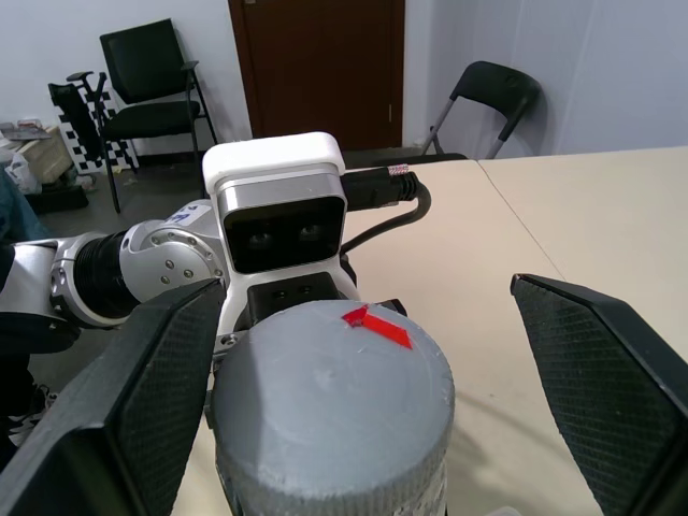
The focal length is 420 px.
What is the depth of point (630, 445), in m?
0.064
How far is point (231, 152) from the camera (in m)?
0.136
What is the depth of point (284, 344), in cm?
8.6
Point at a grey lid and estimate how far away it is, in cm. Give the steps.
Location: (333, 414)
Edge pixels: (213, 409), (452, 406)
Apparent span = √((452 - 213)² + (409 - 406)²) = 239 px
Actual span ≈ 4.6 cm
Depth = focal length × actual span / apparent span = 420 × 4.6 / 239 = 8.1 cm
